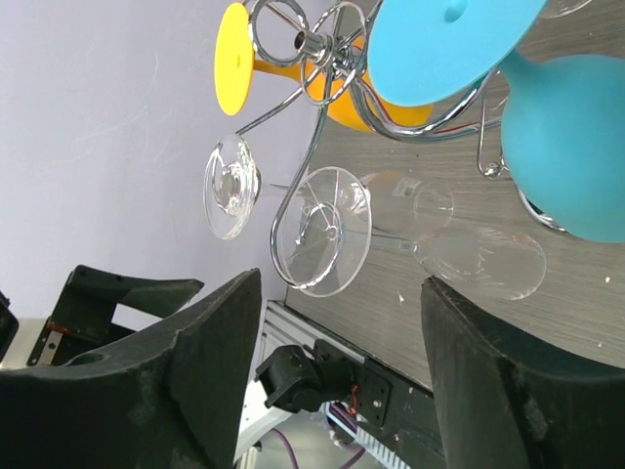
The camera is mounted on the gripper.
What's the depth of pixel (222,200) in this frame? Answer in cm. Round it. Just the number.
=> 28
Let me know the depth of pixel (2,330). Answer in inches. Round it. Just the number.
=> 14
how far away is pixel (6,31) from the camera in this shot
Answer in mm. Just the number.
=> 654
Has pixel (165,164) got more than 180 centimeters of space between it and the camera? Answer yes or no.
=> No
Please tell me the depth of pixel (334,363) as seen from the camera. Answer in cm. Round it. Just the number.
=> 67
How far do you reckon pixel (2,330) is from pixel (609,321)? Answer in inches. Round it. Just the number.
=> 21
